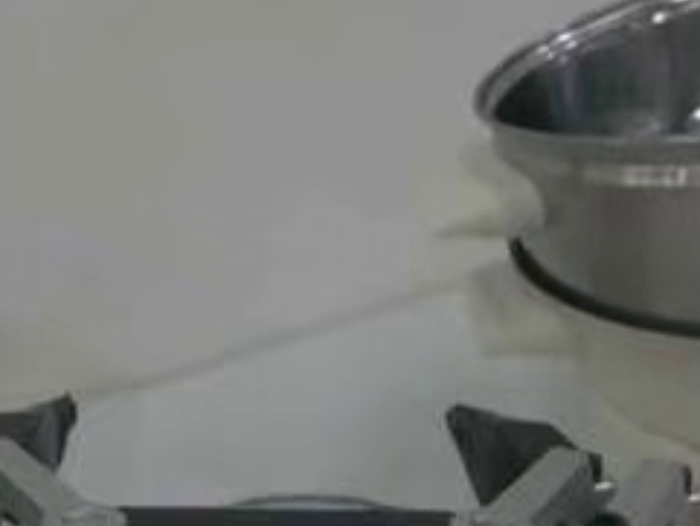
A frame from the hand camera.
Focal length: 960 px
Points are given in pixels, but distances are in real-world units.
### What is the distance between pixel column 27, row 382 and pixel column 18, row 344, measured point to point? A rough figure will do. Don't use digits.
three centimetres

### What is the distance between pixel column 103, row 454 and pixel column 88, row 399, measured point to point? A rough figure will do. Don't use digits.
ten centimetres

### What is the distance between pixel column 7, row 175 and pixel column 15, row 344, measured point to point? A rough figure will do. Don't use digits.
fourteen centimetres

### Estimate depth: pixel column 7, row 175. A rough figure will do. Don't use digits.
seventy-three centimetres

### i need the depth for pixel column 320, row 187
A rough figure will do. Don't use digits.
seventy-six centimetres

